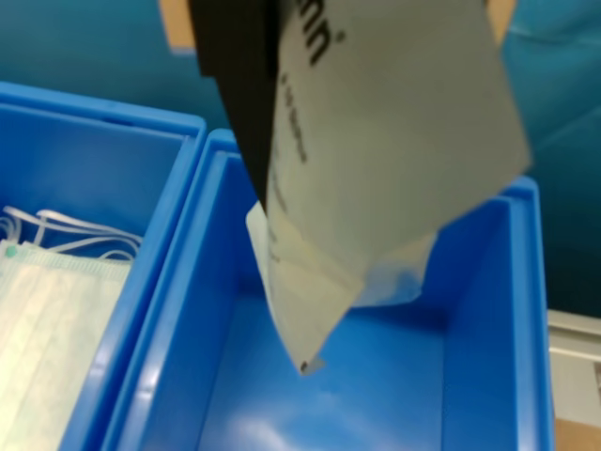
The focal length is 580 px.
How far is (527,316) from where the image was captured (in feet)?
0.766

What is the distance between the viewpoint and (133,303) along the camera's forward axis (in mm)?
226

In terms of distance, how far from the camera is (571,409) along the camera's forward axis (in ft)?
1.202

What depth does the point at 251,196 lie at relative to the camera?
297 mm

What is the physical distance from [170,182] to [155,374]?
0.090 m

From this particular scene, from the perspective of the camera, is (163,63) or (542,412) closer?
(542,412)

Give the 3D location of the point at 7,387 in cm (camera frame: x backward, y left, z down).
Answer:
(-32.2, 16.3, 9.0)

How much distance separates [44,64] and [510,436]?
0.398m

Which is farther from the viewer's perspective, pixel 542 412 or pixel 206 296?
pixel 206 296

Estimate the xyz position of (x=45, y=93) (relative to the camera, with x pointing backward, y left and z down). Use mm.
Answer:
(-287, 126, -64)

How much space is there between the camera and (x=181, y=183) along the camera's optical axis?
26.4cm

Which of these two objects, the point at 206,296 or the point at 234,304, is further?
the point at 234,304

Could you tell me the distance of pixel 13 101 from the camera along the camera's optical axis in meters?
0.285

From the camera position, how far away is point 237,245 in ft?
1.101

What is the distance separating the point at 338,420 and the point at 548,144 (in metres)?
0.265

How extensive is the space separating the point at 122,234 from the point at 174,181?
121 mm

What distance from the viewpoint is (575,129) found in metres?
0.427
